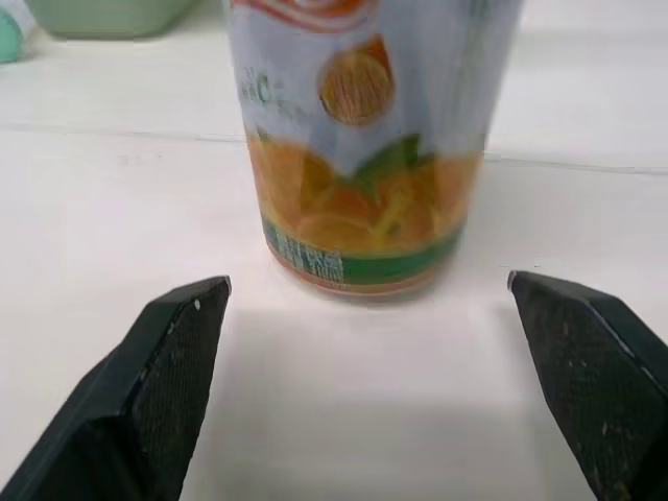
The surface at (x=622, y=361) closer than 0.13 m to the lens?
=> yep
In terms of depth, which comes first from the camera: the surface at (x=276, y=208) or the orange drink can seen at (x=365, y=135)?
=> the orange drink can seen at (x=365, y=135)
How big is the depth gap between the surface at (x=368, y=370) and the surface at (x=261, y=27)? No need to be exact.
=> 0.03 m
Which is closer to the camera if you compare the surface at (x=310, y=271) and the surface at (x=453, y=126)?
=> the surface at (x=453, y=126)
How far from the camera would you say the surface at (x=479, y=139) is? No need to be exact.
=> 0.10 m
